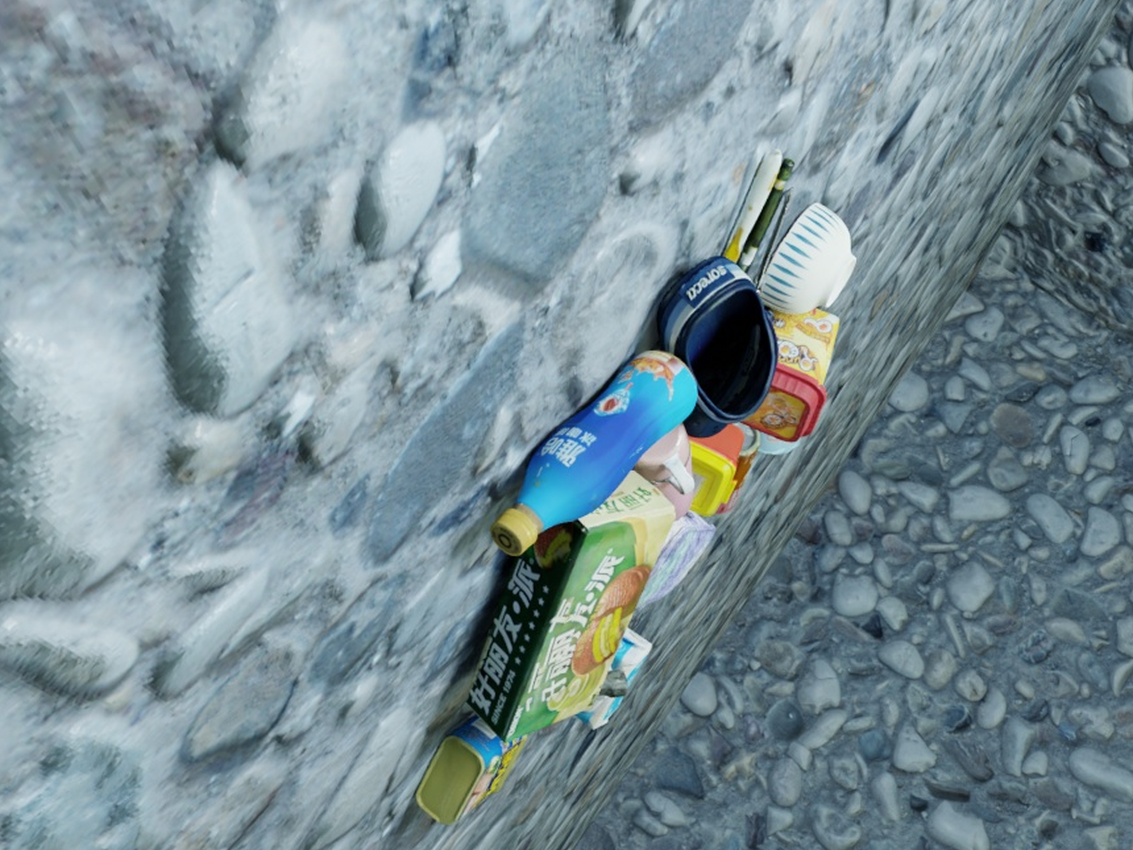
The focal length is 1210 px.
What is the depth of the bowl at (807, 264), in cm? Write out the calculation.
Edge pixels: (836, 214), (773, 312)
Physical span across the view ≈ 12.0 cm
Span in the image = sqrt((836 - 773)^2 + (312 - 214)^2) = 117 px
Depth = focal length * physical span / span in the image = 1210 * 12.0 / 117 = 124.1 cm
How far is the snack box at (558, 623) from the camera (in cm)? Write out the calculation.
Edge pixels: (630, 475), (512, 739)
Physical span across the view ≈ 25.1 cm
Span in the image = sqrt((630 - 512)^2 + (739 - 475)^2) = 289 px
Depth = focal length * physical span / span in the image = 1210 * 25.1 / 289 = 105.1 cm
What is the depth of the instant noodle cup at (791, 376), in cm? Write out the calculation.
Edge pixels: (818, 309), (785, 442)
Physical span across the view ≈ 15.0 cm
Span in the image = sqrt((818 - 785)^2 + (442 - 309)^2) = 137 px
Depth = focal length * physical span / span in the image = 1210 * 15.0 / 137 = 132.5 cm
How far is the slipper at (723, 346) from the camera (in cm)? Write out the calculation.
Edge pixels: (696, 265), (743, 421)
Physical span across the view ≈ 14.0 cm
Span in the image = sqrt((743 - 696)^2 + (421 - 265)^2) = 163 px
Depth = focal length * physical span / span in the image = 1210 * 14.0 / 163 = 103.9 cm
